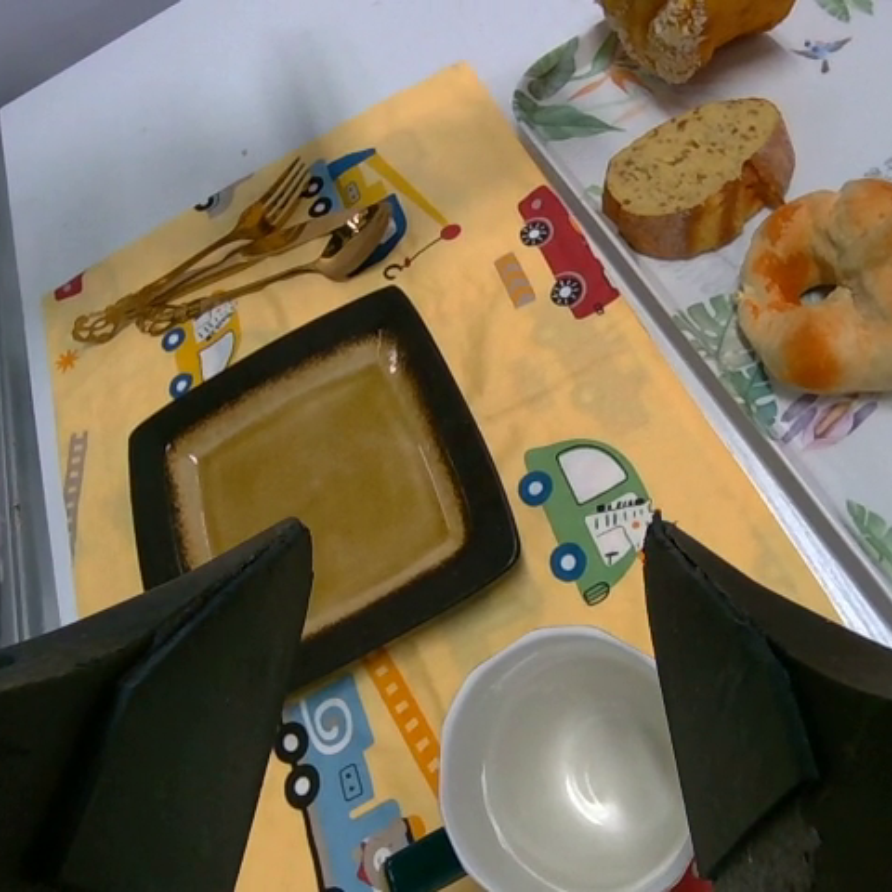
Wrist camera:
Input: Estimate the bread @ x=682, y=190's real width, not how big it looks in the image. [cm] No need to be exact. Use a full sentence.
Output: For the bread @ x=682, y=190, the width is 10cm.
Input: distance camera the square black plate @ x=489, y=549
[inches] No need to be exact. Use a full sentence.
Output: In camera coordinates, the square black plate @ x=489, y=549 has a depth of 14in.
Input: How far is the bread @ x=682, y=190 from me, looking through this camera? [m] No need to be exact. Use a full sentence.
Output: The distance between the lens and the bread @ x=682, y=190 is 0.39m.
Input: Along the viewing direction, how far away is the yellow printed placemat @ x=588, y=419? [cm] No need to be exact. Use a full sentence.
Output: The estimated depth of the yellow printed placemat @ x=588, y=419 from the camera is 39cm.
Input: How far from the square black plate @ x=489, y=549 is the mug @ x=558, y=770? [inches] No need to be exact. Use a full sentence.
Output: A straight line from the mug @ x=558, y=770 to the square black plate @ x=489, y=549 would be 5in long.
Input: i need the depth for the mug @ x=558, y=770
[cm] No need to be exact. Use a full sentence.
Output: From the lens, the mug @ x=558, y=770 is about 24cm away.
